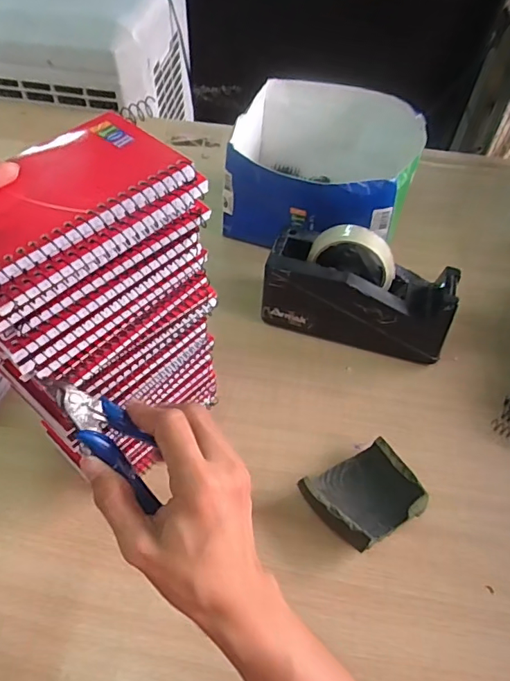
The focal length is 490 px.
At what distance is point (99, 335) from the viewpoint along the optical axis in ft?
0.968

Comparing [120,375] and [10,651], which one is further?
[10,651]

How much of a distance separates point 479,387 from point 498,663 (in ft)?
0.862

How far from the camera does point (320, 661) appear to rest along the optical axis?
29.0cm

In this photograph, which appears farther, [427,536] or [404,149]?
[404,149]

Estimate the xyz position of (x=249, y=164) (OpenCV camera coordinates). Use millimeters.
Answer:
(-6, -208, 574)

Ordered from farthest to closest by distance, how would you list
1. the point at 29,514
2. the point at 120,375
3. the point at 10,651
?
1. the point at 29,514
2. the point at 10,651
3. the point at 120,375

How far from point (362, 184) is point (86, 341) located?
1.240 feet

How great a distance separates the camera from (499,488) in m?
0.488

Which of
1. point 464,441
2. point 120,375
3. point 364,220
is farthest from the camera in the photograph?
point 364,220

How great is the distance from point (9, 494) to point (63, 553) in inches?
3.05

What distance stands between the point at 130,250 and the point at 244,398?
28.4 cm

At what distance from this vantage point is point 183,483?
0.264 m

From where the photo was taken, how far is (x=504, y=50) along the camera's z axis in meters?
1.801

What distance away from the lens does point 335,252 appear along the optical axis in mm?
530

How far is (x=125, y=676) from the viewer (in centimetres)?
36.8

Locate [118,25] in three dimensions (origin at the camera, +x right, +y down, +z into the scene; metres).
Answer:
(-0.235, -0.541, 0.834)

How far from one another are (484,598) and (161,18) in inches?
42.20

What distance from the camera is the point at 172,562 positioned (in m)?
0.262

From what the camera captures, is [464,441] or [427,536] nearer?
[427,536]

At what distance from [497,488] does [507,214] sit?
406mm

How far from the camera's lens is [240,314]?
617mm

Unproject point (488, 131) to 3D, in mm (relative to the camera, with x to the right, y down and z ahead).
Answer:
(935, -836, 1943)
